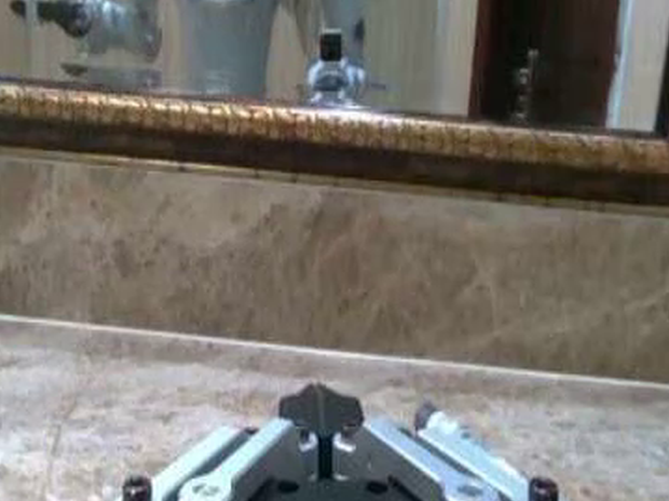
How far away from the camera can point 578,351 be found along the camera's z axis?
584 millimetres

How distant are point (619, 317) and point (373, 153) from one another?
0.252 m

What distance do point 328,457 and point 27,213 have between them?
1.654 feet

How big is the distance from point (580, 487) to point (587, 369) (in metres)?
0.154

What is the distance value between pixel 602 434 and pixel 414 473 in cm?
42.2

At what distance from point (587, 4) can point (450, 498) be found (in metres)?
1.279

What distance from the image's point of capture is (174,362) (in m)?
0.547

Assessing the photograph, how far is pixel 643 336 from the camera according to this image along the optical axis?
1.906 ft

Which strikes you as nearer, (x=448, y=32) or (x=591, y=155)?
(x=591, y=155)

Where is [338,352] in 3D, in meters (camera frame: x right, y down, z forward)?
(0.001, 0.073, 0.587)

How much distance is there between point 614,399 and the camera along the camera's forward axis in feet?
1.832

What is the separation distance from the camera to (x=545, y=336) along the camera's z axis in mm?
583

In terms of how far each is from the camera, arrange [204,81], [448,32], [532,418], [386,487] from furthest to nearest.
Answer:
[448,32]
[204,81]
[532,418]
[386,487]

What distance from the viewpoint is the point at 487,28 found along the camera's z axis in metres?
1.614

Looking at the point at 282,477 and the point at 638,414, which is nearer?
the point at 282,477

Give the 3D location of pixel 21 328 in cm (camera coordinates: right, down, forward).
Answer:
(-30.6, 5.7, 57.0)

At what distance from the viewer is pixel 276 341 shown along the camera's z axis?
0.587 meters

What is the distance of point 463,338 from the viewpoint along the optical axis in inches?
23.01

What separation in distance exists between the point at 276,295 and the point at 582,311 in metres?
0.283

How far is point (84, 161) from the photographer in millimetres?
564

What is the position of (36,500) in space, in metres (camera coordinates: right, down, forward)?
(-0.191, 0.120, 0.378)

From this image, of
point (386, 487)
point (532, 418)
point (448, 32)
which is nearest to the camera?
point (386, 487)
